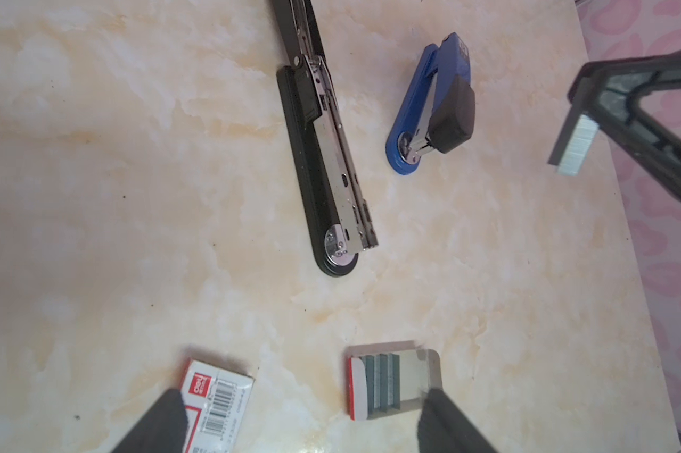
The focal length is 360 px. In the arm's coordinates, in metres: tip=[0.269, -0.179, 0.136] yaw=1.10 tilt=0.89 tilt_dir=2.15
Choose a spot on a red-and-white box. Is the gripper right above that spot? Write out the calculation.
Red-and-white box: pixel (214, 412)
Spot straight below the gripper: (177, 359)
Gap right in the picture: about 0.019 m
Gap up in the picture: about -0.025 m
Picture right, in the arm's axes = (cos(yaw), sin(yaw)) = (cos(1.10), sin(1.10)) = (0.454, 0.891)
Picture up, in the arm's axes = (-sin(yaw), cos(yaw)) = (-0.891, 0.454)
Move = gap right * picture right + gap up * picture up = 0.019 * (0.454, 0.891) + (-0.025) * (-0.891, 0.454) = (0.031, 0.006) m
New position = tip + move = (0.269, -0.179) + (0.031, 0.006) = (0.300, -0.173) m
Distance to move = sqrt(0.031^2 + 0.006^2) = 0.032 m
Lined up (within 0.02 m)? 0.032 >= 0.02, so no
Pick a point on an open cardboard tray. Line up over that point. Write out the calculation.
Open cardboard tray: pixel (384, 379)
Spot straight below the gripper: (177, 359)
Gap right in the picture: about 0.145 m
Gap up in the picture: about -0.022 m
Picture right, in the arm's axes = (cos(yaw), sin(yaw)) = (cos(1.10), sin(1.10)) = (0.454, 0.891)
Picture up, in the arm's axes = (-sin(yaw), cos(yaw)) = (-0.891, 0.454)
Move = gap right * picture right + gap up * picture up = 0.145 * (0.454, 0.891) + (-0.022) * (-0.891, 0.454) = (0.085, 0.119) m
New position = tip + move = (0.269, -0.179) + (0.085, 0.119) = (0.354, -0.060) m
Distance to move = sqrt(0.085^2 + 0.119^2) = 0.146 m
Lined up already (within 0.02 m)? 0.146 >= 0.02, so no
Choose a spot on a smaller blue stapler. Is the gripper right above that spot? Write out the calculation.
Smaller blue stapler: pixel (433, 108)
Spot straight below the gripper: (177, 359)
Gap right in the picture: about 0.184 m
Gap up in the picture: about 0.178 m
Picture right, in the arm's axes = (cos(yaw), sin(yaw)) = (cos(1.10), sin(1.10)) = (0.454, 0.891)
Picture up, in the arm's axes = (-sin(yaw), cos(yaw)) = (-0.891, 0.454)
Move = gap right * picture right + gap up * picture up = 0.184 * (0.454, 0.891) + 0.178 * (-0.891, 0.454) = (-0.075, 0.245) m
New position = tip + move = (0.269, -0.179) + (-0.075, 0.245) = (0.194, 0.066) m
Distance to move = sqrt((-0.075)^2 + 0.245^2) = 0.256 m
Lined up (within 0.02 m)? 0.256 >= 0.02, so no
